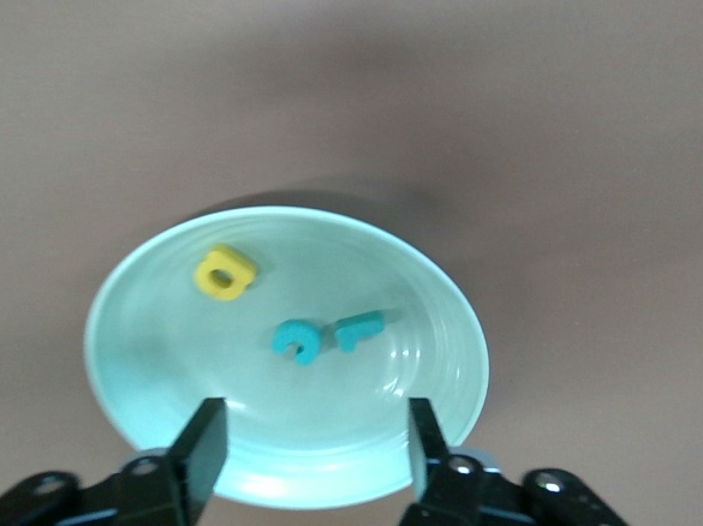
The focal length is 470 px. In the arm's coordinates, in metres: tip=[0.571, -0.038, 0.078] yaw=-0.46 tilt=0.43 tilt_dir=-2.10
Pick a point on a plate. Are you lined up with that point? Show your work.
Plate: at (316, 430)
Going straight down, the gripper lands at: (329, 294)
Error right in the picture ≈ -0.011 m
Error up in the picture ≈ -0.098 m
Picture right, in the arm's axes = (cos(yaw), sin(yaw)) = (cos(-0.46), sin(-0.46)) = (0.896, -0.444)
Picture up, in the arm's axes = (-sin(yaw), cos(yaw)) = (0.444, 0.896)
Move = error right · picture right + error up · picture up = -0.011 · (0.896, -0.444) + (-0.098) · (0.444, 0.896) = (-0.053, -0.083) m
Target = tip + move = (0.571, -0.038) + (-0.053, -0.083) = (0.518, -0.121) m
Length of the move = √((-0.053)² + (-0.083)²) = 0.098 m
Lined up (within 0.02 m)? 0.098 ≥ 0.02, so no
